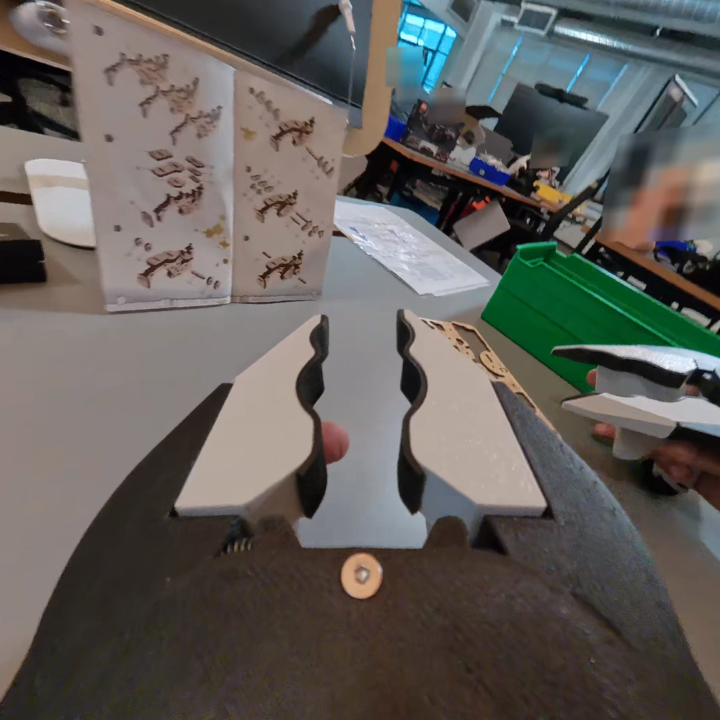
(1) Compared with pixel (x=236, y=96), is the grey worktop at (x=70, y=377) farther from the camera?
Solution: No.
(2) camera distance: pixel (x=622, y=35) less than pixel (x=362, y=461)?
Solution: No.
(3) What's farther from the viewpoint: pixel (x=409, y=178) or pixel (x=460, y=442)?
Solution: Pixel (x=409, y=178).
